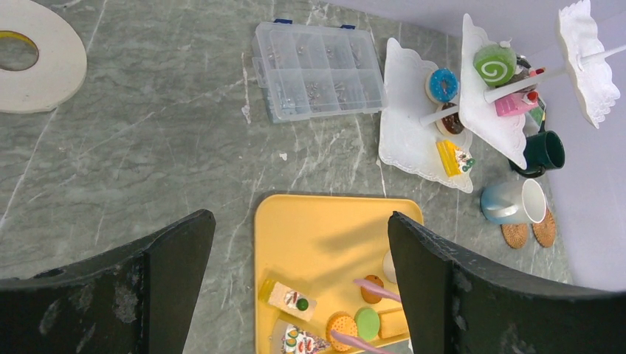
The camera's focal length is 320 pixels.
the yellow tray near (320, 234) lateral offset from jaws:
right 0.017m
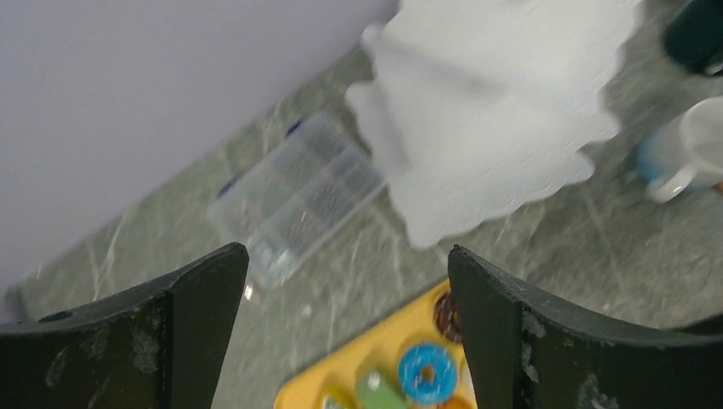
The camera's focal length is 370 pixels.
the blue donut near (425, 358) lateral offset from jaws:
right 0.080m
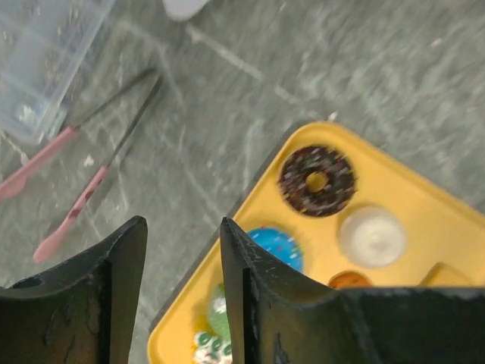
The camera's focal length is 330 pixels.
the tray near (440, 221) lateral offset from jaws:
right 0.229m
